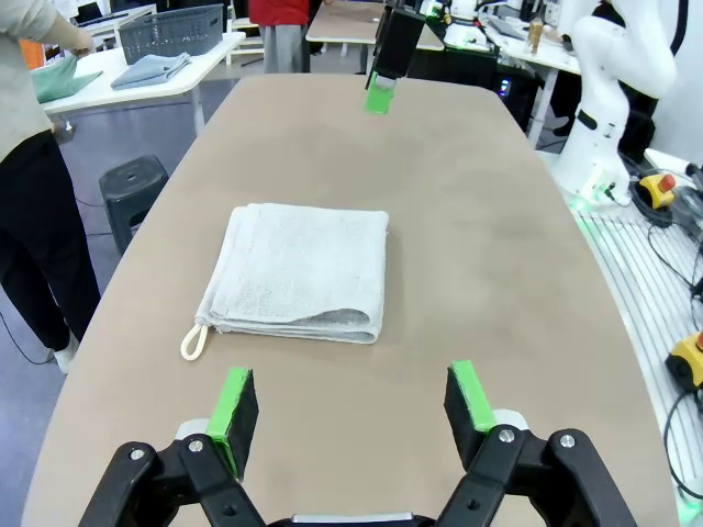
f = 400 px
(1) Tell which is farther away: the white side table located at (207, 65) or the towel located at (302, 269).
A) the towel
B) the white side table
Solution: B)
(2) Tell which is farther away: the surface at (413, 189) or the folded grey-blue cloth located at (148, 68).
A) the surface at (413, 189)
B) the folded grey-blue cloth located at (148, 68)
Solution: B)
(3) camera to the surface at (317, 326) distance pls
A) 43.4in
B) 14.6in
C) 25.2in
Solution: B)
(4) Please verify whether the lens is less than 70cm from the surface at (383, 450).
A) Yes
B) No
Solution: A)
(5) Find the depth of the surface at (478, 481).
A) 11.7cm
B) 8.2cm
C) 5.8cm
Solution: B)
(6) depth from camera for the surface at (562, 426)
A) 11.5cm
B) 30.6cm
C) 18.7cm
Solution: B)
